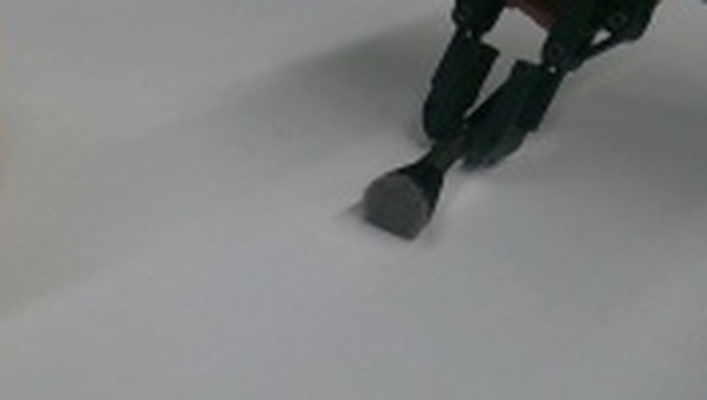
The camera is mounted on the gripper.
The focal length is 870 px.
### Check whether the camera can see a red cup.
nope

### From this vantage point, how far off is the surface at (x=449, y=230)?
It's about 316 mm away.

### Can you estimate how far the surface at (x=293, y=294) is from the surface at (x=337, y=42)?
Close to 203 mm.

### The brush and the surface at (x=213, y=358): which one is nearer to the camera?
Going with the surface at (x=213, y=358).

